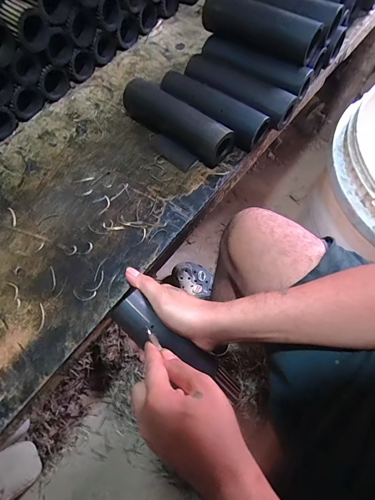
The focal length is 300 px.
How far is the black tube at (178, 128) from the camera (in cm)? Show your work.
Edge pixels: (124, 90), (228, 154)
Real size ≈ 18.2 cm
Size in the image = sqrt((228 - 124)^2 + (154 - 90)^2) = 122 px
Depth = focal length * real size / size in the image = 300 * 18.2 / 122 = 44.8 cm
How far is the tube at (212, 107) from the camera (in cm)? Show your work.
Edge pixels: (163, 78), (261, 137)
Real size ≈ 17.4 cm
Size in the image = sqrt((261 - 163)^2 + (137 - 78)^2) = 114 px
Depth = focal length * real size / size in the image = 300 * 17.4 / 114 = 45.8 cm
